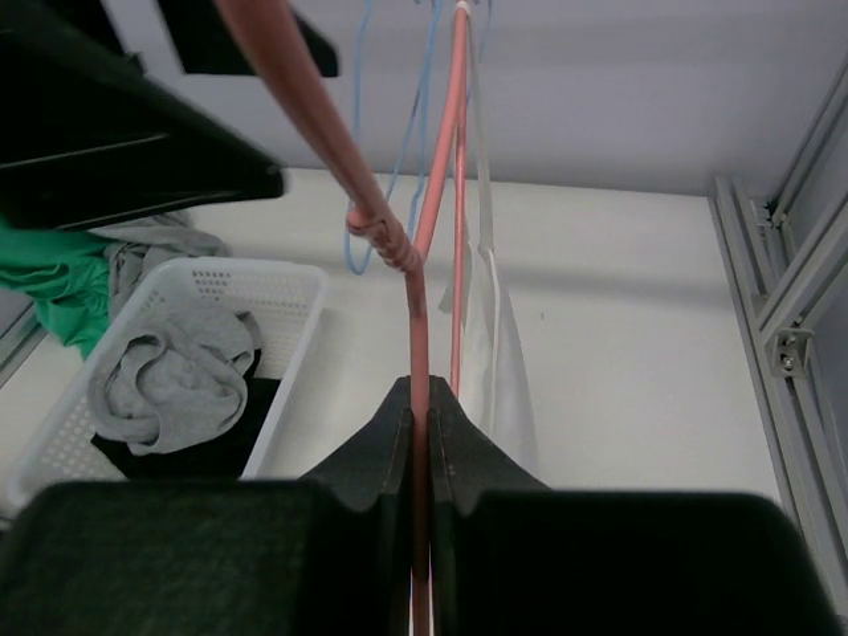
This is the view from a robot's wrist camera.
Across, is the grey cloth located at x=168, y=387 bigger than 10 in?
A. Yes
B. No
B
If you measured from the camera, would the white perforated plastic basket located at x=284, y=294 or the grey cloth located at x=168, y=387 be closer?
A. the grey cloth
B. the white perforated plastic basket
A
